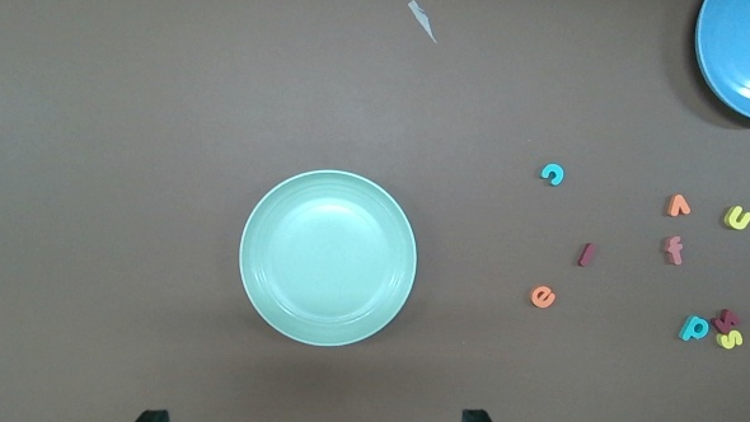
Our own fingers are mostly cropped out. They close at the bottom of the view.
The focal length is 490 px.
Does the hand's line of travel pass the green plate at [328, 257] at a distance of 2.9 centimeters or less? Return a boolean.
true
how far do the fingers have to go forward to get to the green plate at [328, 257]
40.3 centimeters
